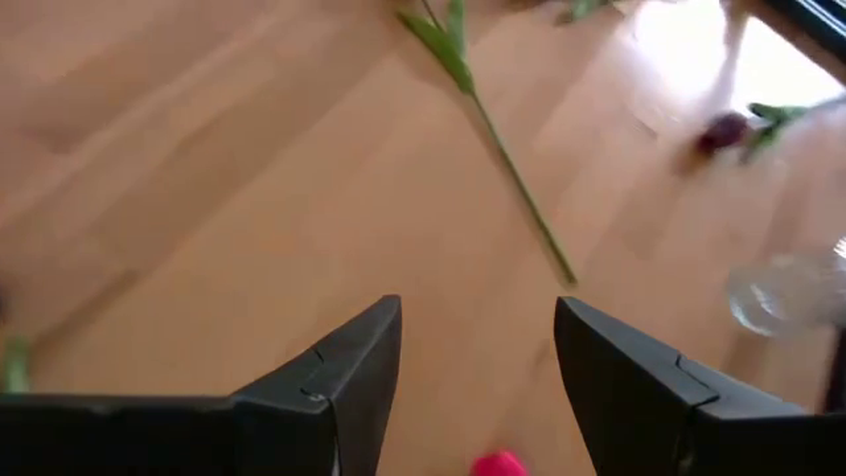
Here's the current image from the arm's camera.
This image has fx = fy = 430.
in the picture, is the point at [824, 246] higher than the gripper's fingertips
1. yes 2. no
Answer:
1
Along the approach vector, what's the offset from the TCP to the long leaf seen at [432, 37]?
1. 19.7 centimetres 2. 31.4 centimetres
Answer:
2
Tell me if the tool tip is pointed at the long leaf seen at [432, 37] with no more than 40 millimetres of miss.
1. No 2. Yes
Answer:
1
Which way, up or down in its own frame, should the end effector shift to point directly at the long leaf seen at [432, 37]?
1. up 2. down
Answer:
1
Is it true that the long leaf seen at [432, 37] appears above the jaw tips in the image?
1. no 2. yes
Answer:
2
